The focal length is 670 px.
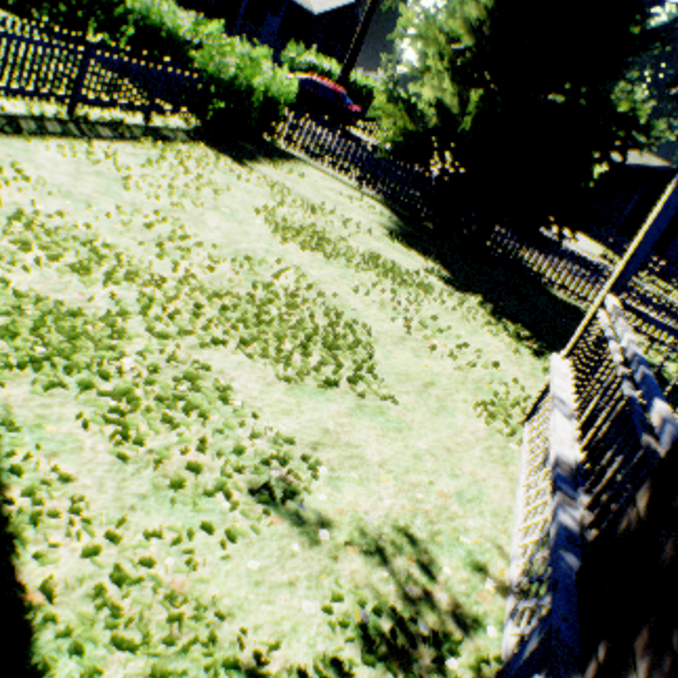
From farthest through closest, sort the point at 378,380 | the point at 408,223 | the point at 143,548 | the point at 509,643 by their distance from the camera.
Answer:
the point at 408,223, the point at 378,380, the point at 509,643, the point at 143,548

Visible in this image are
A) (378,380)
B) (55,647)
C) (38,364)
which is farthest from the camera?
(378,380)

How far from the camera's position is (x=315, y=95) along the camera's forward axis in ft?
102

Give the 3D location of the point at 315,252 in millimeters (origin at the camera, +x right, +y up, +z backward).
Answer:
(-380, 1499, -11878)

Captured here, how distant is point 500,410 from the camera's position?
8.86 m

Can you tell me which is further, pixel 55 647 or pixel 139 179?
pixel 139 179

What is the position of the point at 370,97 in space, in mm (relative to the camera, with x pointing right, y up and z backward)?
(2417, 17640, -49840)

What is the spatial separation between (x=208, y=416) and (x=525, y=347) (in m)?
8.19

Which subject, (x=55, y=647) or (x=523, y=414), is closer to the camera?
(x=55, y=647)

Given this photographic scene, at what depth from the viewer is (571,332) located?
15501 mm

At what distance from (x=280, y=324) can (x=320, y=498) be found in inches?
126

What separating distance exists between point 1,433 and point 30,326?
58.9 inches

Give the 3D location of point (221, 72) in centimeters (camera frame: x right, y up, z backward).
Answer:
(-271, 622, -1611)

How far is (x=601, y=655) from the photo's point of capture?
312 centimetres

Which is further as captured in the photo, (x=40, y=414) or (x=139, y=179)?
(x=139, y=179)

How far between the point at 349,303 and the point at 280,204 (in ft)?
14.0

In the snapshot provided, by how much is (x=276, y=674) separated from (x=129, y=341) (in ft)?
11.6

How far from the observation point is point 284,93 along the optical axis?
19.1m

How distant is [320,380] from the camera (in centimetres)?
735

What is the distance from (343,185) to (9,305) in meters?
14.1

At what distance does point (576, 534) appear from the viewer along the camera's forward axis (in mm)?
4472

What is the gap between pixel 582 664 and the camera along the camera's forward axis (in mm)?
3262

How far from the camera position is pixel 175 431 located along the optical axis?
546 centimetres
